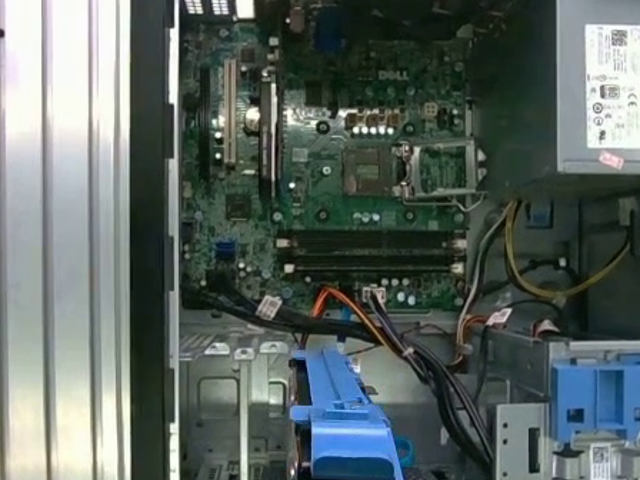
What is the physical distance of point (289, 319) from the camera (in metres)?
0.410

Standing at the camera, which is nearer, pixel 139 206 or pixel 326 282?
pixel 139 206

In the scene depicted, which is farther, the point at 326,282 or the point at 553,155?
the point at 326,282

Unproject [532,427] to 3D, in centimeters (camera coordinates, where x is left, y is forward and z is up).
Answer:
(-13.0, 34.3, -11.5)

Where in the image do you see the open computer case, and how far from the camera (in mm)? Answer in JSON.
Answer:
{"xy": [155, 212], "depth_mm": 319}

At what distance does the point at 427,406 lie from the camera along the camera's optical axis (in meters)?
0.501

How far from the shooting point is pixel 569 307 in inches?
19.03

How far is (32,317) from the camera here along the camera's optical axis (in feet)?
1.563

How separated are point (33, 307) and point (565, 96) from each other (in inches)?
17.40

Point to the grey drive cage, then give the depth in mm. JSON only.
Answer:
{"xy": [240, 419], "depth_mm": 475}

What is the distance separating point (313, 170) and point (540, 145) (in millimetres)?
185

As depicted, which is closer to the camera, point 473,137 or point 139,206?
point 139,206

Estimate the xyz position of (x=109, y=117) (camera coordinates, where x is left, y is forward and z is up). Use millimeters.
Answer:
(184, 494, 106)

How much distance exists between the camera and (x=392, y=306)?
0.485 m

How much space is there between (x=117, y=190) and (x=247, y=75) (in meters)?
0.150

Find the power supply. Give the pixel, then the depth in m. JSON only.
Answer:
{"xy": [619, 63], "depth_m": 0.366}

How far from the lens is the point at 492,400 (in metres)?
0.425

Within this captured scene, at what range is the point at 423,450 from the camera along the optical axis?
49.8cm

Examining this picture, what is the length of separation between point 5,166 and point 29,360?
170mm

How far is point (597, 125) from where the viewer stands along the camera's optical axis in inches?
14.26

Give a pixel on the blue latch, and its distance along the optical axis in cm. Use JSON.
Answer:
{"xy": [616, 397], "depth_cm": 34.5}
